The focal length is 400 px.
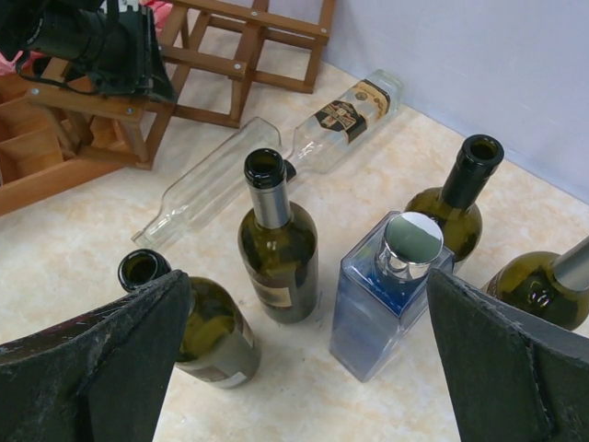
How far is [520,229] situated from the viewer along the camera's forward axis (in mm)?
559

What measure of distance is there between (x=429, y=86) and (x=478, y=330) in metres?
0.626

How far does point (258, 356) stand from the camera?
46.8 centimetres

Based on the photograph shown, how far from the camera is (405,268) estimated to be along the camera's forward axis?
0.744 ft

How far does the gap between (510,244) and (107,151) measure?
23.43 inches

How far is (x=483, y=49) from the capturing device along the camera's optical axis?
54.3cm

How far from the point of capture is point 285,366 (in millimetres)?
486

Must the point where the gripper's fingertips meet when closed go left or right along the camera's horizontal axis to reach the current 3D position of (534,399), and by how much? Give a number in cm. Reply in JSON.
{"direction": "right", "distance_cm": 4.2}

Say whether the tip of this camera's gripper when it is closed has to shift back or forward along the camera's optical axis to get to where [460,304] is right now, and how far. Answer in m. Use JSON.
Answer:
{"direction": "back", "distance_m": 0.035}

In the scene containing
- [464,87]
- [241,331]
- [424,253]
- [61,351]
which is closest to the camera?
[61,351]

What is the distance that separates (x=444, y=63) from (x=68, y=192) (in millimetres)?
612

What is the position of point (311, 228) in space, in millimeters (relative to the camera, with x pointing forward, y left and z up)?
(364, -16, -7)

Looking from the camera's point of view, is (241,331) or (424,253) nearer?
(424,253)

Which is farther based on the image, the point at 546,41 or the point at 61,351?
the point at 546,41

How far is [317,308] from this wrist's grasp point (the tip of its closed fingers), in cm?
38.3

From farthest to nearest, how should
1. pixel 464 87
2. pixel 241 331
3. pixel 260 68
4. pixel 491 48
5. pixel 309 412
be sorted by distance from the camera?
pixel 260 68, pixel 464 87, pixel 491 48, pixel 309 412, pixel 241 331

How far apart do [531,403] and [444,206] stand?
0.266 metres

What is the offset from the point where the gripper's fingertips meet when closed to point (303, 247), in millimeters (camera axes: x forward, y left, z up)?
(205, -3, -2)

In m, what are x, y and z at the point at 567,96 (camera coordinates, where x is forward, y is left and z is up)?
(0.507, -0.366, 0.167)

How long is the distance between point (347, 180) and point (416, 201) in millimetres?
259

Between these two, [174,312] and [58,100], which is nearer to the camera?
[174,312]

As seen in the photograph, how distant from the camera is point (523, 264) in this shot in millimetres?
332

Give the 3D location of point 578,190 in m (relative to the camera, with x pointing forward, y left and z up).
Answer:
(0.581, -0.437, 0.048)

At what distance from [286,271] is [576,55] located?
0.449 meters

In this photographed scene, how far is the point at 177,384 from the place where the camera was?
48.4cm

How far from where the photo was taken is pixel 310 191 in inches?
23.97

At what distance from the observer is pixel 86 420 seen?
0.274ft
